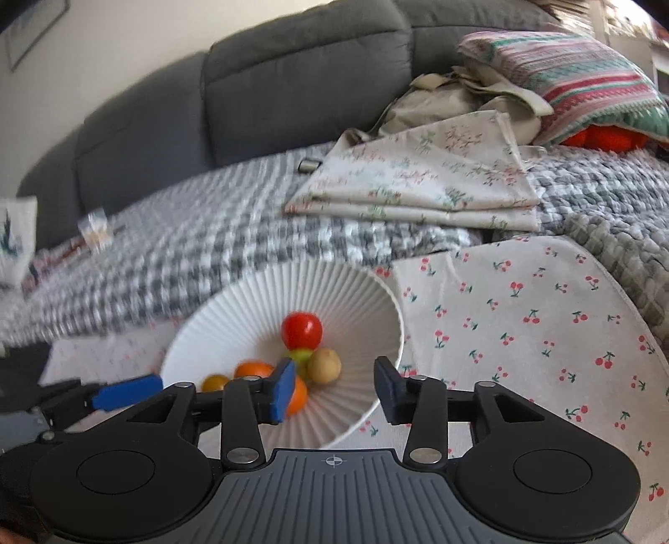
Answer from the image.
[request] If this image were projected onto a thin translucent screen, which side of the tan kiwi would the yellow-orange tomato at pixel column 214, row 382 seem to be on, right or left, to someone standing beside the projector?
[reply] left
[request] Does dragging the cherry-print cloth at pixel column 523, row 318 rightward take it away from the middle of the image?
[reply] yes
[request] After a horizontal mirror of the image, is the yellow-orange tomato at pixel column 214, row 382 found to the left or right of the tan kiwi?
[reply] right
